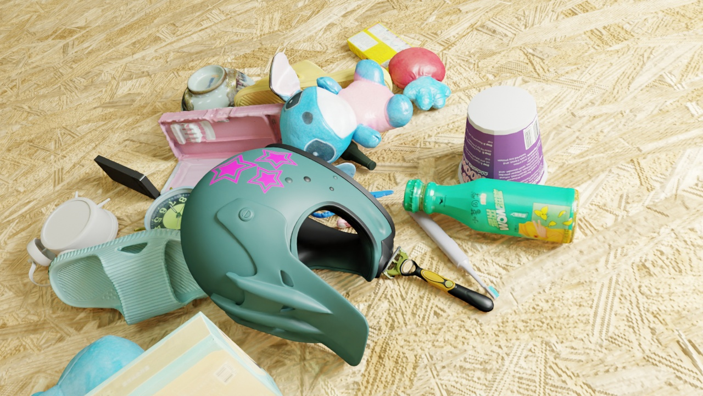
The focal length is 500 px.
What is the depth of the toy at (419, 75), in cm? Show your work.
Edges: (420, 47), (421, 109)
Actual size ≈ 10.3 cm
Size in pixels = sqrt((421 - 420)^2 + (109 - 47)^2) = 62 px
Distance from the camera = focal length * actual size / size in pixels = 500 * 10.3 / 62 = 83.1 cm
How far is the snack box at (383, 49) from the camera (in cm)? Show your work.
Edges: (347, 39), (388, 70)
Actual size ≈ 9.5 cm
Size in pixels = sqrt((388 - 347)^2 + (70 - 39)^2) = 51 px
Distance from the camera = focal length * actual size / size in pixels = 500 * 9.5 / 51 = 93.1 cm
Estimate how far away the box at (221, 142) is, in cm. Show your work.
Edges: (158, 123), (280, 112)
Actual size ≈ 19.8 cm
Size in pixels = sqrt((280 - 158)^2 + (123 - 112)^2) = 122 px
Distance from the camera = focal length * actual size / size in pixels = 500 * 19.8 / 122 = 81.1 cm
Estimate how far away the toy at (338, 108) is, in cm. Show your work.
Edges: (280, 111), (413, 110)
Actual size ≈ 19.7 cm
Size in pixels = sqrt((413 - 280)^2 + (111 - 110)^2) = 133 px
Distance from the camera = focal length * actual size / size in pixels = 500 * 19.7 / 133 = 74.1 cm
